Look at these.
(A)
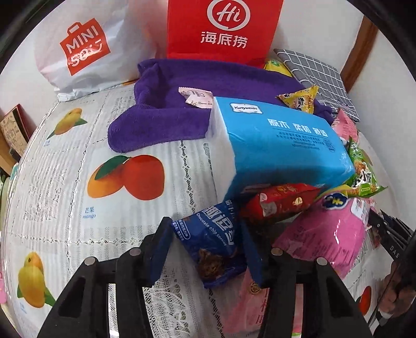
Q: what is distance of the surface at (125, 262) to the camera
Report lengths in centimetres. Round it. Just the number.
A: 7
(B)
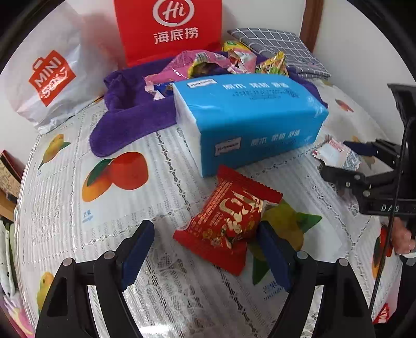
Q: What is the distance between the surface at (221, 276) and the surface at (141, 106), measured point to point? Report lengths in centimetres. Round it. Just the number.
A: 18
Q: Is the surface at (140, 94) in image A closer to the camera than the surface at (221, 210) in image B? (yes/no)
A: No.
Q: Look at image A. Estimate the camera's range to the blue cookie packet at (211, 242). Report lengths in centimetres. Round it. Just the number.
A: 10
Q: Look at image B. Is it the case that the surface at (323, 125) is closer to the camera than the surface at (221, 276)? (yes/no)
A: No.
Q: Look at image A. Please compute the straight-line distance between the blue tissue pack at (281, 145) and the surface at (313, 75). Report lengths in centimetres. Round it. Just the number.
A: 44
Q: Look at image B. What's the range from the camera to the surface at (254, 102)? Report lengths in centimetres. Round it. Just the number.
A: 11
